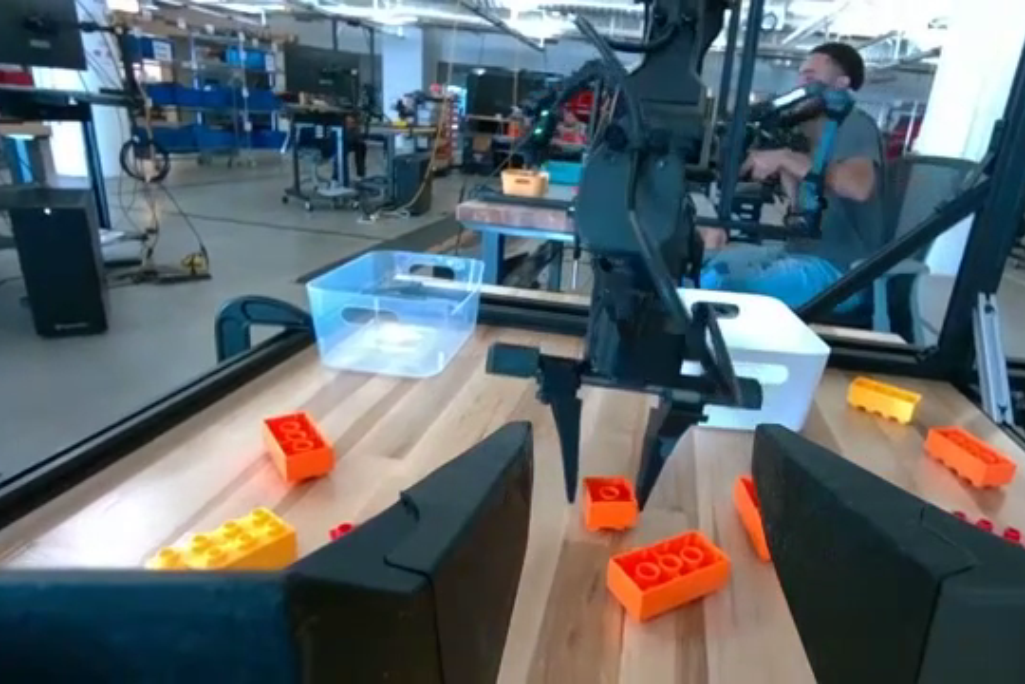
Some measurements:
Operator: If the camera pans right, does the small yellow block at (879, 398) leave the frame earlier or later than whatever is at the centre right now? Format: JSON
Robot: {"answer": "later"}
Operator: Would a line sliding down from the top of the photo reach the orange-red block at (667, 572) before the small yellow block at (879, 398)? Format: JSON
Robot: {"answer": "no"}
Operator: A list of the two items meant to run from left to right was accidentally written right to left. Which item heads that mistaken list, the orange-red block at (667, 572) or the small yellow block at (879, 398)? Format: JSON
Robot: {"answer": "the small yellow block"}
